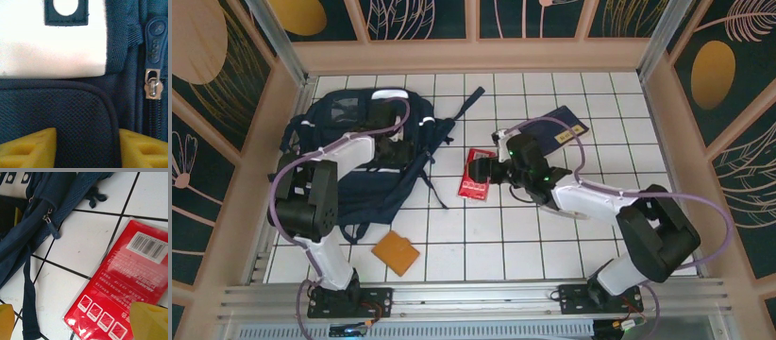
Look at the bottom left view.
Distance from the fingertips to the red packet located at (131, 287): 10.7 cm.
